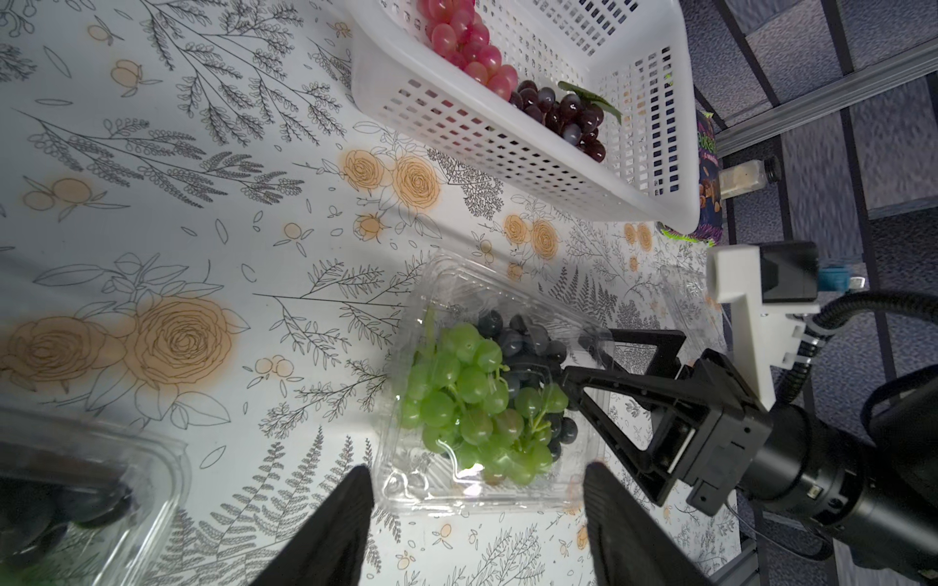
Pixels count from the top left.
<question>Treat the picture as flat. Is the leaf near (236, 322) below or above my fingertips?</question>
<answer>above</answer>
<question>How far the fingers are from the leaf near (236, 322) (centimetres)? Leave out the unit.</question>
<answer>16.0</answer>
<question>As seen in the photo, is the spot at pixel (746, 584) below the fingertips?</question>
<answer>yes</answer>
